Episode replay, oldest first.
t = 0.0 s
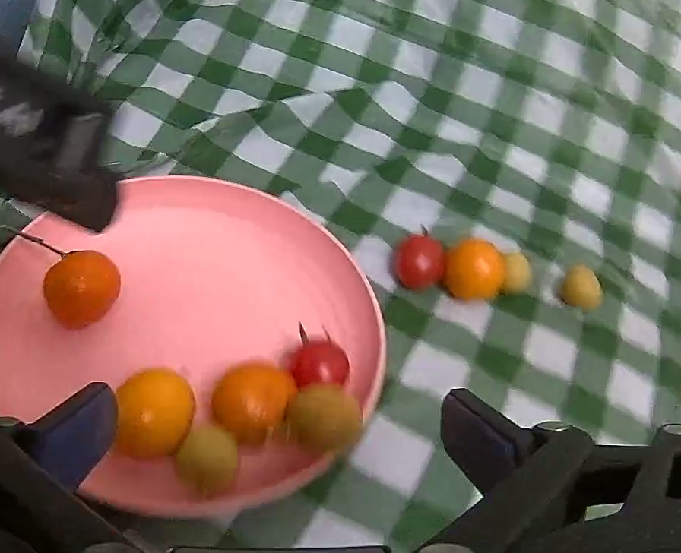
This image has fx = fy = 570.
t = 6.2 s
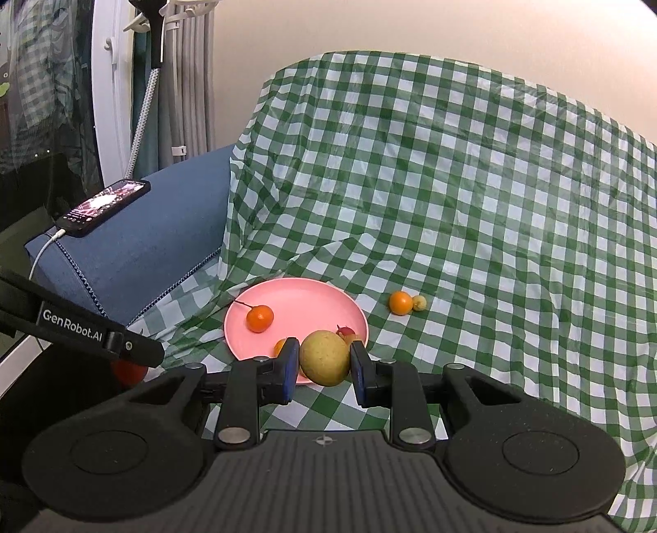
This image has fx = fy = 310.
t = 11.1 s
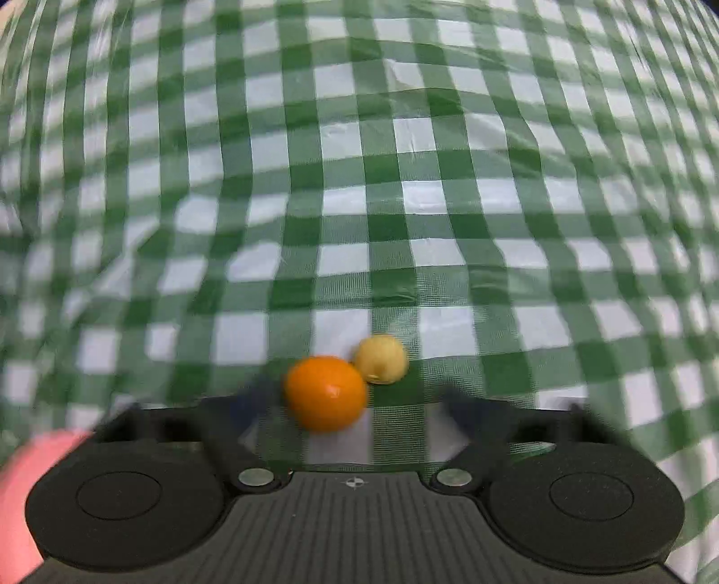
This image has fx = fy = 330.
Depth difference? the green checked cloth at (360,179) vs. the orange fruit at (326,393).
4.3 in
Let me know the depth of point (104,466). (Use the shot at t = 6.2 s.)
1.5 in
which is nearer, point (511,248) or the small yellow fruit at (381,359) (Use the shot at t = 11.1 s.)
the small yellow fruit at (381,359)
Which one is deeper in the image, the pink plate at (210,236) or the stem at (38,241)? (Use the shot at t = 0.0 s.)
the pink plate
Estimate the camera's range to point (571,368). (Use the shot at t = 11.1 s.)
6.3 in
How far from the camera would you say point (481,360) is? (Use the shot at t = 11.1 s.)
6.8 in
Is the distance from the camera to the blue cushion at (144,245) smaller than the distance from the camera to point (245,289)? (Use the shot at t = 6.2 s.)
yes
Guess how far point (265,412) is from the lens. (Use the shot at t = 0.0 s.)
9.1 in
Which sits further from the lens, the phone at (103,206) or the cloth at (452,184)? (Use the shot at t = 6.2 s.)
the cloth
